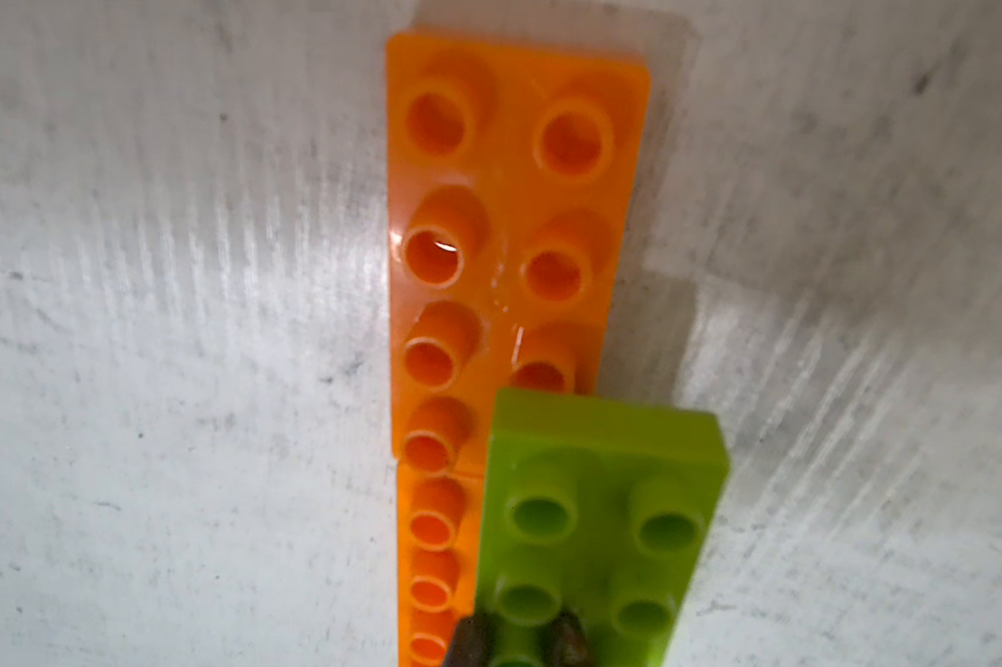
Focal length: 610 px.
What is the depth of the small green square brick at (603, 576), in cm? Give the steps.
Physical size ≈ 3.0 cm
Edge pixels: (478, 563), (688, 586)
Size in pixels = sqrt((688 - 478)^2 + (586 - 563)^2) = 211 px
Depth = focal length * physical size / size in pixels = 610 * 3.0 / 211 = 8.7 cm
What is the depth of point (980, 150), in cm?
8.3
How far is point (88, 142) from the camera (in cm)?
9.5
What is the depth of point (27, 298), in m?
0.11
